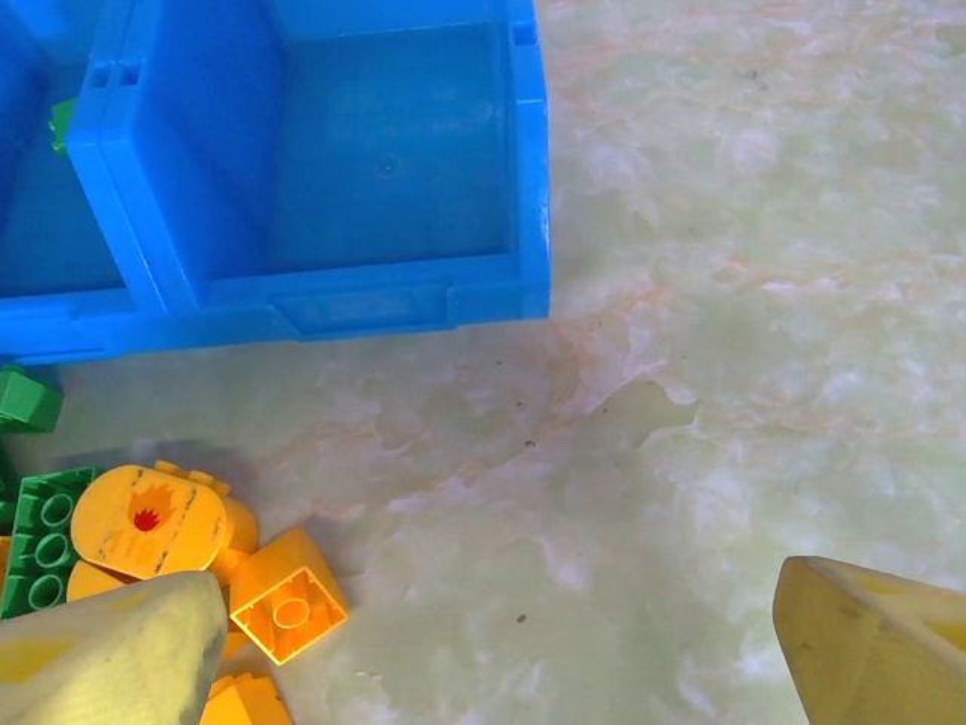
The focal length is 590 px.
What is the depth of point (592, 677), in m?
0.223
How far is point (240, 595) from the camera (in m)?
0.215
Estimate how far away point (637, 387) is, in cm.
26.9
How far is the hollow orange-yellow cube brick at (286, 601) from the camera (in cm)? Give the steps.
Real size ≈ 4.0 cm
Opposite edges: (254, 555), (314, 640)
Size in the image = sqrt((314 - 254)^2 + (640 - 555)^2) = 104 px
Depth = focal length * real size / size in the image = 590 * 4.0 / 104 = 22.7 cm
